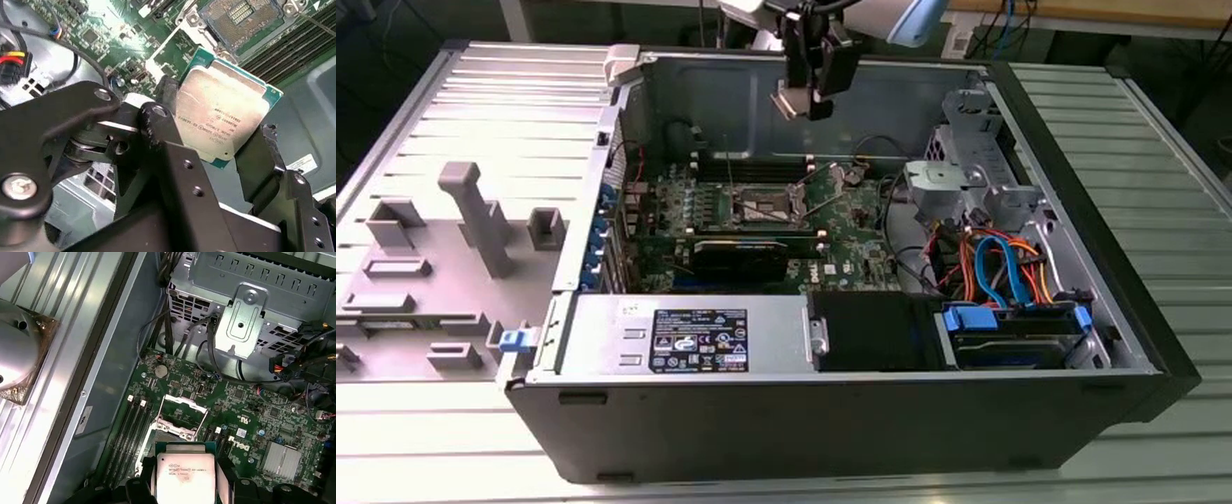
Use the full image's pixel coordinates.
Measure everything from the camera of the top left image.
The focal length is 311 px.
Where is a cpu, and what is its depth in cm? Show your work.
Location: (221, 111)
Opposite edges: (178, 88), (254, 132)
Apparent size = √((254 - 178)² + (132 - 88)²) = 88 px
Physical size ≈ 4.3 cm
Distance from the camera = focal length · physical size / apparent size = 311 · 4.3 / 88 = 15.2 cm
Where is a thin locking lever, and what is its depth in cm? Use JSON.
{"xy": [319, 25], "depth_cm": 28.1}
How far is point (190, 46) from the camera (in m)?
0.296
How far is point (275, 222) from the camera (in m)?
0.104
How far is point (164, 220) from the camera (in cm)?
7.5
